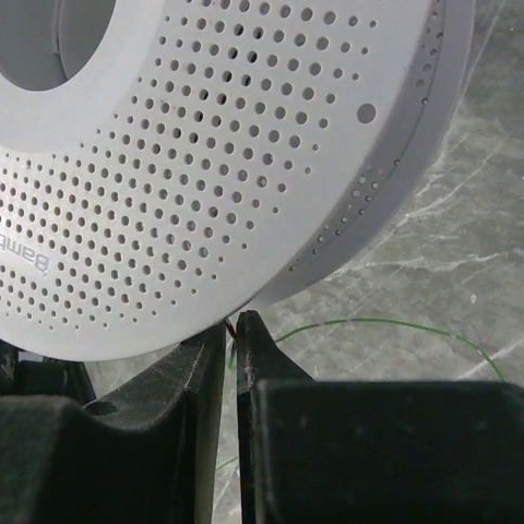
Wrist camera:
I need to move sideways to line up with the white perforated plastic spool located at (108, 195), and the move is 2.8 centimeters left.
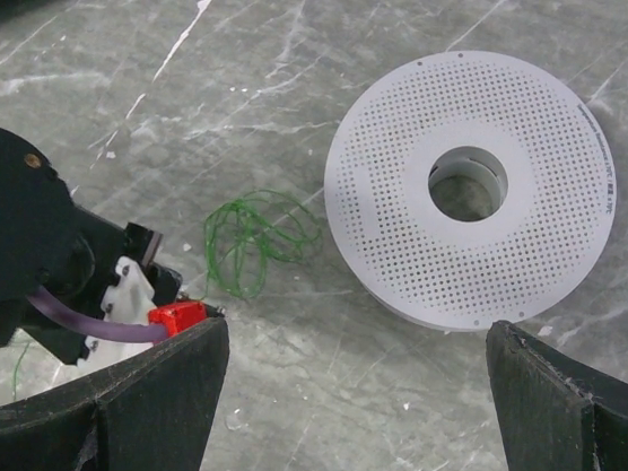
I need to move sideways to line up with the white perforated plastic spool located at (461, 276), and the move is 6.2 centimeters right.
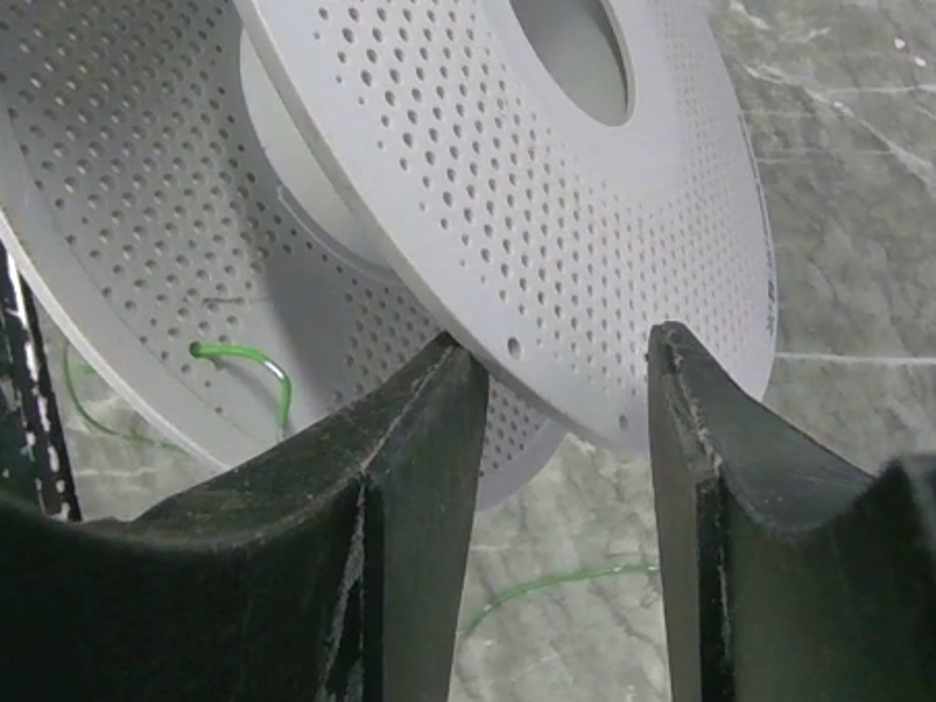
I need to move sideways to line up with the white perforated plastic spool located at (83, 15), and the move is 9.9 centimeters left.
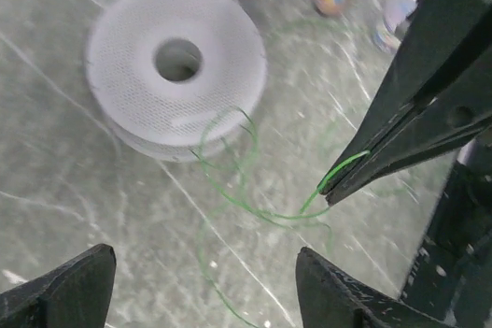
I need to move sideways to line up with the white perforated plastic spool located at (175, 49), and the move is 5.0 centimeters left.
